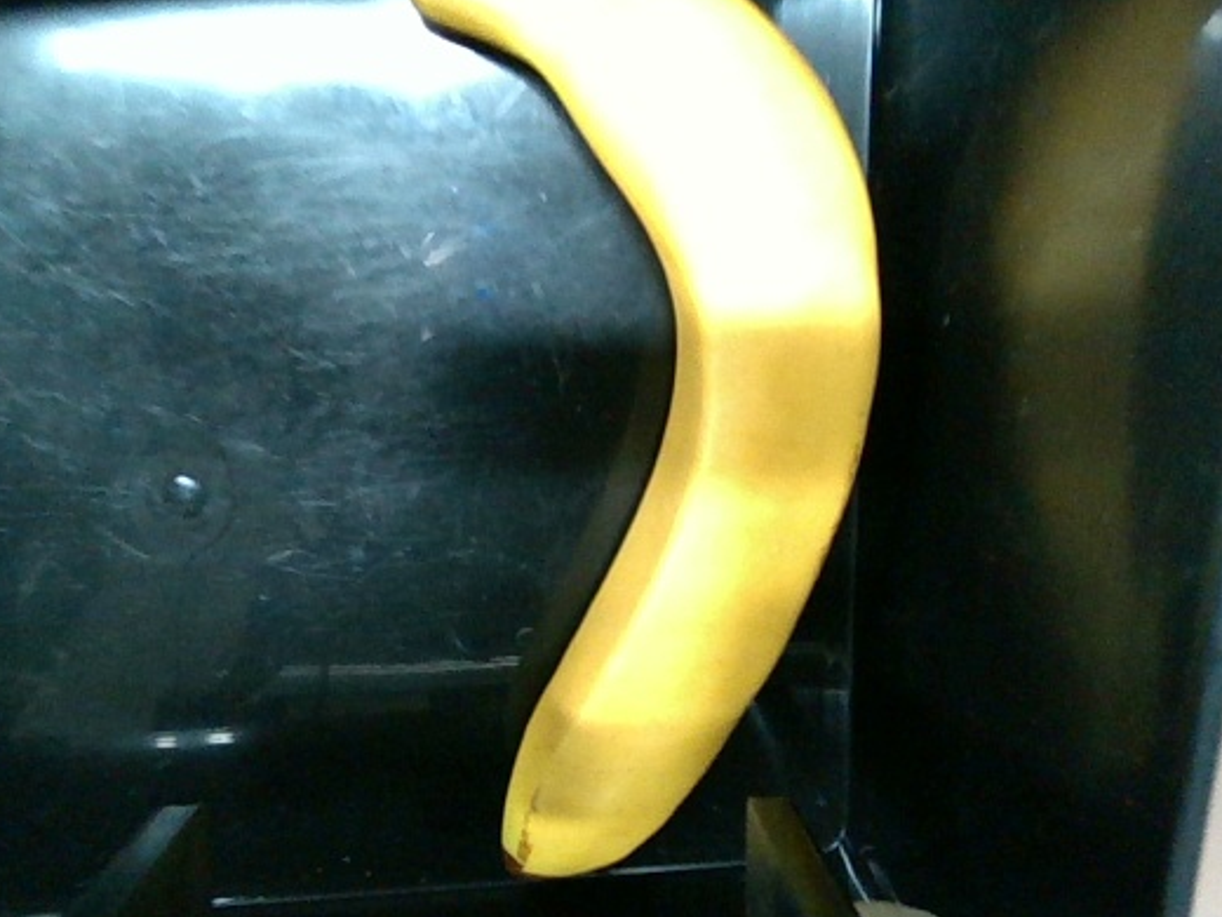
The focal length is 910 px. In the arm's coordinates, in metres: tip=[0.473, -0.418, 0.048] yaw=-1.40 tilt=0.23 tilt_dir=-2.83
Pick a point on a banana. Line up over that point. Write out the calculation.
Banana: at (722, 424)
Going straight down, the gripper lands at: (489, 668)
Error right in the image ≈ 0.046 m
Error up in the image ≈ 0.067 m
Image right, in the arm's axes = (cos(yaw), sin(yaw)) = (cos(-1.40), sin(-1.40)) = (0.170, -0.985)
Image up, in the arm's axes = (-sin(yaw), cos(yaw)) = (0.985, 0.170)
Move = error right × image right + error up × image up = 0.046 × (0.170, -0.985) + 0.067 × (0.985, 0.170) = (0.074, -0.034) m
New position = tip + move = (0.473, -0.418) + (0.074, -0.034) = (0.547, -0.452) m
Distance to move = √(0.074² + (-0.034)²) = 0.081 m
Lined up already (within 0.02 m)? 0.081 ≥ 0.02, so no
